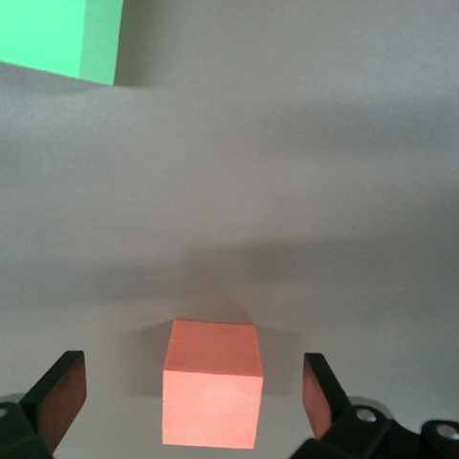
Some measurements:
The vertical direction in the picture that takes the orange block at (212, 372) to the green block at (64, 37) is up.
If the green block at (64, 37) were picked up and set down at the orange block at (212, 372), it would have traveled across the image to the right.
